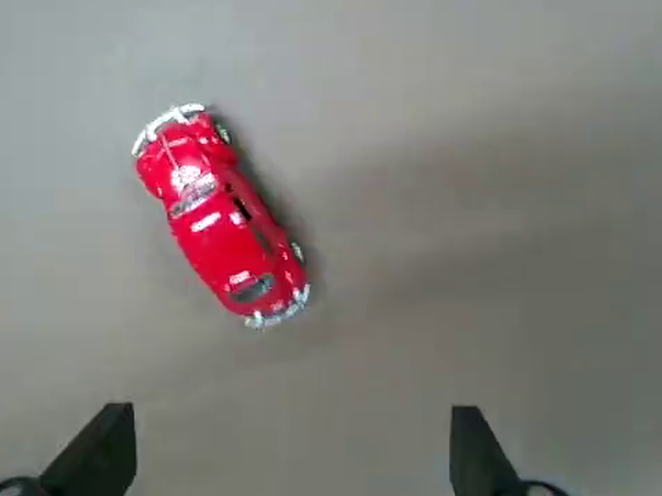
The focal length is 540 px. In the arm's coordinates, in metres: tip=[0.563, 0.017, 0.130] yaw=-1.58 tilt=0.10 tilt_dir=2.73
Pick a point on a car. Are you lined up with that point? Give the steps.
Car: pixel (220, 220)
Spot straight below the gripper: (322, 283)
Error right in the image ≈ -0.045 m
Error up in the image ≈ 0.039 m
Image right, in the arm's axes = (cos(yaw), sin(yaw)) = (cos(-1.58), sin(-1.58)) = (-0.009, -1.000)
Image up, in the arm's axes = (-sin(yaw), cos(yaw)) = (1.000, -0.009)
Move = error right * image right + error up * image up = -0.045 * (-0.009, -1.000) + 0.039 * (1.000, -0.009) = (0.039, 0.045) m
Target = tip + move = (0.563, 0.017) + (0.039, 0.045) = (0.602, 0.062) m
Distance to move = sqrt(0.039^2 + 0.045^2) = 0.060 m
Lined up (within 0.02 m)? 0.060 >= 0.02, so no
